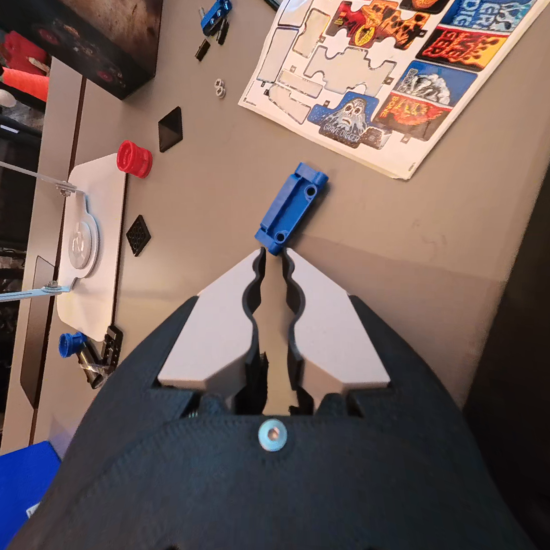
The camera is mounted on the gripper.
Prompt: Let me know the depth of the surface at (296, 201). Answer in a sentence.
Response: That's 14.6 centimetres.

Prompt: Let me know the depth of the surface at (340, 282). Answer in a sentence.
Response: That's 13.5 centimetres.

Prompt: Let me know the depth of the surface at (536, 32). Answer in a sentence.
Response: That's 9.6 centimetres.

Prompt: Let me know the depth of the surface at (40, 297). Answer in a sentence.
Response: That's 40.2 centimetres.

